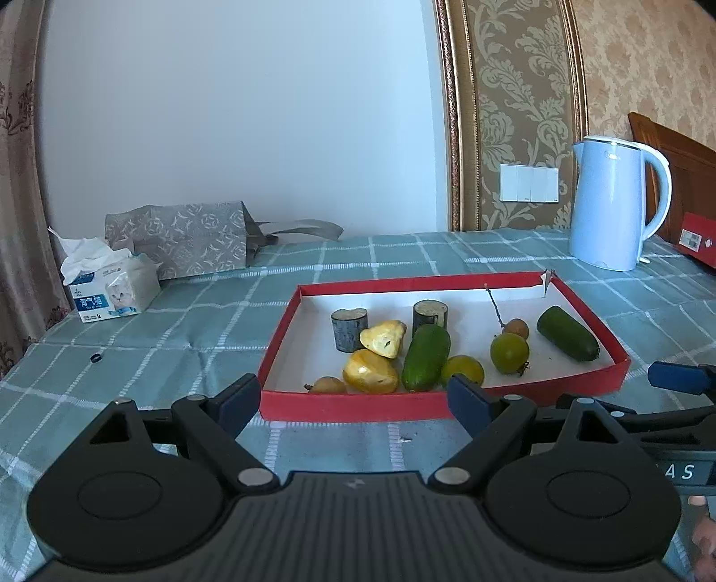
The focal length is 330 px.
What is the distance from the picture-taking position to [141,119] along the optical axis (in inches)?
26.66

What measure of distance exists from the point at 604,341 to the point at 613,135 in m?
0.860

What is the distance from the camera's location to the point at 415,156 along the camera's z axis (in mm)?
763

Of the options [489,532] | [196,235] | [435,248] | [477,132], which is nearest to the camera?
[489,532]

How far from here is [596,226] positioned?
1.519 ft

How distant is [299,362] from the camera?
0.310m

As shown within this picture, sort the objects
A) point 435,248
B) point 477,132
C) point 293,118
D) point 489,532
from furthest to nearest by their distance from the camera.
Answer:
point 293,118 > point 477,132 > point 435,248 > point 489,532

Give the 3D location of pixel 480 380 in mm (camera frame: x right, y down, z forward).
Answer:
(96, 63, 239)

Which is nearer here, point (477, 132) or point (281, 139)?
point (477, 132)

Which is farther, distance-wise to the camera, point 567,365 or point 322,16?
point 322,16

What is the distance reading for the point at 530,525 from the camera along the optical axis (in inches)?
1.63

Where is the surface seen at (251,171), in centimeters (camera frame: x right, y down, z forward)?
(-25.7, -31.3, 76.4)

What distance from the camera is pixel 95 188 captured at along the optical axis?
0.741 metres

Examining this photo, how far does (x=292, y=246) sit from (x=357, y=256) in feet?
0.515

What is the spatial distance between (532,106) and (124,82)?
108.1 cm

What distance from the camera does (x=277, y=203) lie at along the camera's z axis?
2.628ft

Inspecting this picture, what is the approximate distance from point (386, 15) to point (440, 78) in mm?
233

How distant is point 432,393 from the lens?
8.42 inches

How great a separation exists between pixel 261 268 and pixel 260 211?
1.094 feet

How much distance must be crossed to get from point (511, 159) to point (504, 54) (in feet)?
0.878

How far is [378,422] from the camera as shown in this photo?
0.238 m

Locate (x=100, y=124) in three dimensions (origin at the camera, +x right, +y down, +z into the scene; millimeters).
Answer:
(-739, -504, 662)
